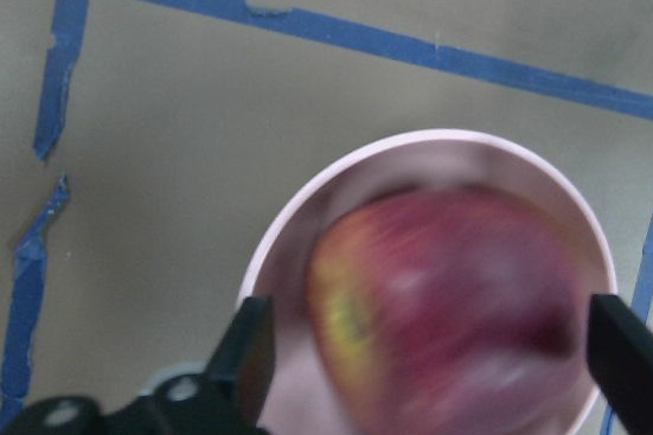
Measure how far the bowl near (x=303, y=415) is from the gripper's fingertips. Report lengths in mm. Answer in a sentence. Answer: The distance separating the bowl near (x=303, y=415) from the fingertips is 81 mm.
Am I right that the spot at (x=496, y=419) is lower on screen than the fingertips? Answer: Yes.
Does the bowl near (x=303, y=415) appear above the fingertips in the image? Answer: No.
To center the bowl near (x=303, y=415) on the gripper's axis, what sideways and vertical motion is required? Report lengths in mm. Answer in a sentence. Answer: In gripper coordinates, pointing the fingers straight at the bowl near (x=303, y=415) calls for a shift of 44 mm to the left and 58 mm down.
